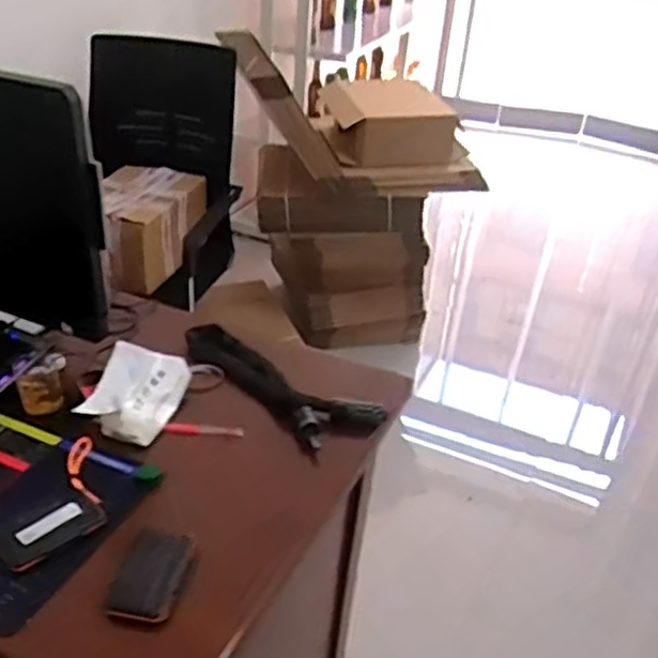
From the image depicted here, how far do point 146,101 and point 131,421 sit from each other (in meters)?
1.43

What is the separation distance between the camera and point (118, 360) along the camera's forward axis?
112.5 centimetres

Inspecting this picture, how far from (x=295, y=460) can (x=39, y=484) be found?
14.03 inches

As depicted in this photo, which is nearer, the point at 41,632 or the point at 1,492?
the point at 41,632

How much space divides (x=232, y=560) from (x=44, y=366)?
16.40 inches

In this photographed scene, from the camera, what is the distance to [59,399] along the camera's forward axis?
1.09 metres

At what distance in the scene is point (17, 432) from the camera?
1024 mm

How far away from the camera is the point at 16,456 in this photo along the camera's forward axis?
993 mm

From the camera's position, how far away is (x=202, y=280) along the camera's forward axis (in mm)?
2273

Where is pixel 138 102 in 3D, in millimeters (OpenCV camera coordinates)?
(-558, -656, 2182)

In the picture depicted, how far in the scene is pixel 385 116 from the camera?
2.10 metres

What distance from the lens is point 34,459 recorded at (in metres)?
0.99

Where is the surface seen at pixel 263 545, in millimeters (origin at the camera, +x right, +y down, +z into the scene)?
(-96, 318, 1051)

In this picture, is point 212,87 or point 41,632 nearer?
point 41,632

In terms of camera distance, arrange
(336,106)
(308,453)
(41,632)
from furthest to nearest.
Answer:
(336,106) > (308,453) > (41,632)

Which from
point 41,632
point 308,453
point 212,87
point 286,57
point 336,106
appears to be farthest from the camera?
point 286,57

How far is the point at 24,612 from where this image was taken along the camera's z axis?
790mm

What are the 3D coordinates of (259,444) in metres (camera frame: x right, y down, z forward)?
(-0.102, 0.169, 1.057)

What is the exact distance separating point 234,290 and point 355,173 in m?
0.51

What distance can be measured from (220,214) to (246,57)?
17.28 inches

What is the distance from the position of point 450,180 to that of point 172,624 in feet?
5.52

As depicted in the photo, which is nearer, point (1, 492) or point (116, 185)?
point (1, 492)

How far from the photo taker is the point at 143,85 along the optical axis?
7.051ft
